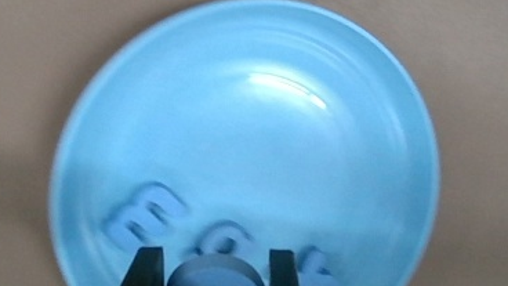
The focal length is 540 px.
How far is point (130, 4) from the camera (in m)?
0.26
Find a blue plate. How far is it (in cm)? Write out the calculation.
Pixel: (251, 127)
Endpoints: (61, 266), (422, 103)
Apparent size = √((422 − 61)² + (266 − 103)²) = 396 px
True size ≈ 19.5 cm
Depth = focal length × true size / apparent size = 540 × 19.5 / 396 = 26.6 cm
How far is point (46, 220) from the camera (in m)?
0.27
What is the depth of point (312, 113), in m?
0.29
